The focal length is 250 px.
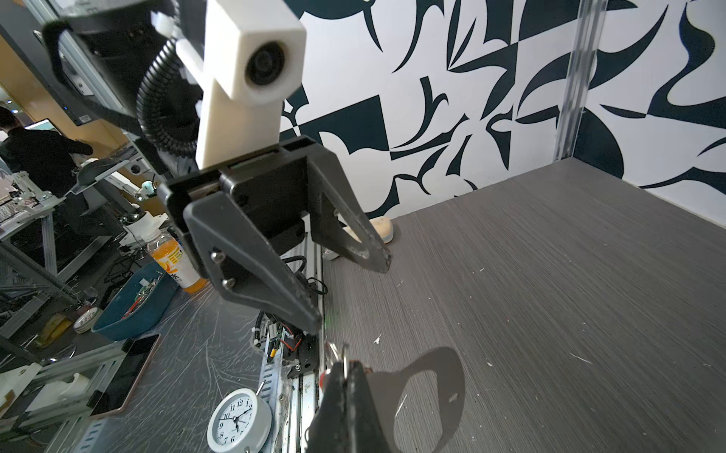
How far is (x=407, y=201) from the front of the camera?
0.78 meters

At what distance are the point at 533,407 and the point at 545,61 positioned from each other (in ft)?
2.29

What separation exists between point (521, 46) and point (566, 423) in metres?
0.69

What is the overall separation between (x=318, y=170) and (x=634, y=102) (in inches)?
29.87

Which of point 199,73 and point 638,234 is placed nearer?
point 199,73

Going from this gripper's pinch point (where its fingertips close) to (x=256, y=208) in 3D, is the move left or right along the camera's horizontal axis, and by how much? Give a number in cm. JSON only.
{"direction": "left", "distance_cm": 5.5}

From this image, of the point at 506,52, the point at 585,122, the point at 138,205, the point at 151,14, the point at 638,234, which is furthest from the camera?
the point at 138,205

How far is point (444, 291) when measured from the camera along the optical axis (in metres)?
0.49

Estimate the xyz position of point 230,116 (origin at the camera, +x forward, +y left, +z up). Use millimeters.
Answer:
(131, 60, 54)

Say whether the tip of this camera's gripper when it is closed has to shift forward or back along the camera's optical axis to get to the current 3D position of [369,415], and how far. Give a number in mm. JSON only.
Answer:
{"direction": "back", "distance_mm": 28}

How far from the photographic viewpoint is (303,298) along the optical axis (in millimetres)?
116

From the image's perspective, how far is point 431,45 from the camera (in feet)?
1.86

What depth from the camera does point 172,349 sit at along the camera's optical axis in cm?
59.5

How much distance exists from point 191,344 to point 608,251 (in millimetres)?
871

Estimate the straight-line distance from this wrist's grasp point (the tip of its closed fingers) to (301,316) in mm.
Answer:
32

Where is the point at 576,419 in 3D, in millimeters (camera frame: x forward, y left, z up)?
(311, -283, -219)

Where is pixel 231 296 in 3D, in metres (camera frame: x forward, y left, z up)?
(0.149, 0.067, -0.037)

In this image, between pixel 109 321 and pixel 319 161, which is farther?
pixel 109 321

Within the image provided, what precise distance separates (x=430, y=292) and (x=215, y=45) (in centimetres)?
49.6

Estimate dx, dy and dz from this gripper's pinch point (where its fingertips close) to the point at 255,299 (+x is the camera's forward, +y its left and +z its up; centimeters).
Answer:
(4.4, 4.9, 1.4)

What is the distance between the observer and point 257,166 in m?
0.15

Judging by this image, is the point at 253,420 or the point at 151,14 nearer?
the point at 151,14

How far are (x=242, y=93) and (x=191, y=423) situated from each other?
557 mm

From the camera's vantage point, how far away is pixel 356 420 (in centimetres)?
6.5

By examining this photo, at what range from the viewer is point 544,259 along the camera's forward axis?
0.48 meters

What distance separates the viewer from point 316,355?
18.44 inches

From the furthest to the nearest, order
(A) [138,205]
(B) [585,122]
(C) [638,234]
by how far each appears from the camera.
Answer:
(A) [138,205] → (B) [585,122] → (C) [638,234]
